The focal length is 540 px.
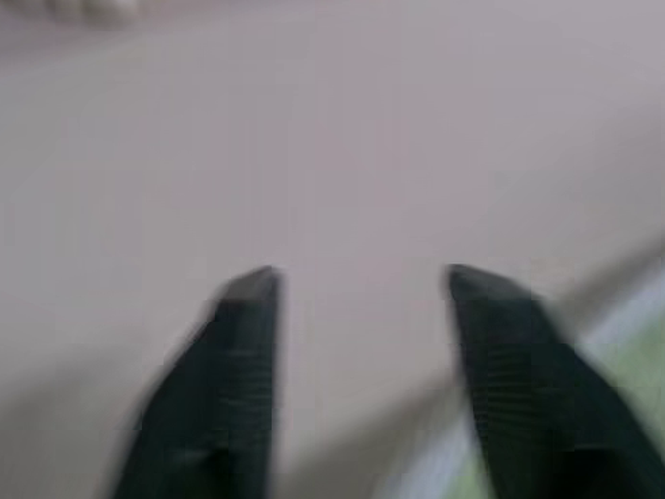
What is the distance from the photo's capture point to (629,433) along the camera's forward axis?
0.213ft

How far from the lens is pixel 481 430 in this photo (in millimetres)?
83

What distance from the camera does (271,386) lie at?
86 mm

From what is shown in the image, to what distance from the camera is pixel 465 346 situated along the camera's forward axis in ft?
0.302

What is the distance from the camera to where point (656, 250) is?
0.229 meters

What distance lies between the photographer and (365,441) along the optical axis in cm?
15.0

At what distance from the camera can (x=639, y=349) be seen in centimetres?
18.4

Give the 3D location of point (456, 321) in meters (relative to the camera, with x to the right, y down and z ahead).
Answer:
(0.024, 0.014, 0.103)

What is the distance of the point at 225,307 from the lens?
82 mm

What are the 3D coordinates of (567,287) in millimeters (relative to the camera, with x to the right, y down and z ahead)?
(89, 15, 206)

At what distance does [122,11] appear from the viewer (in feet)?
1.156
